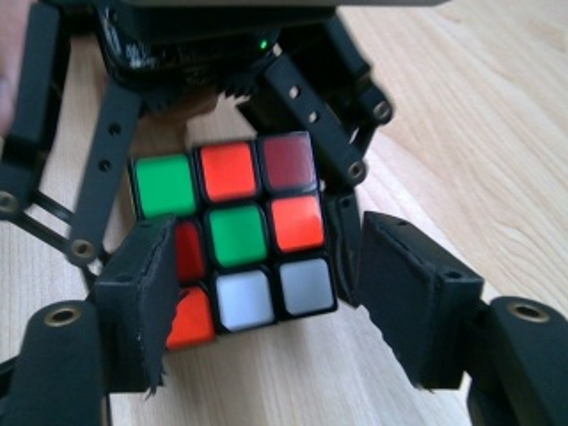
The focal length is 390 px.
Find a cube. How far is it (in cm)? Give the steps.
Location: (242, 240)
Edge pixels: (234, 208), (241, 264)
Span in pixels = sqrt((241 - 234)^2 + (264 - 208)^2) = 56 px
True span: about 1.4 cm
Depth = focal length * true span / span in pixels = 390 * 1.4 / 56 = 9.8 cm
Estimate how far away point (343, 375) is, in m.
0.154
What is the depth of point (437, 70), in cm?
25.7
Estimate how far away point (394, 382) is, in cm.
15.5
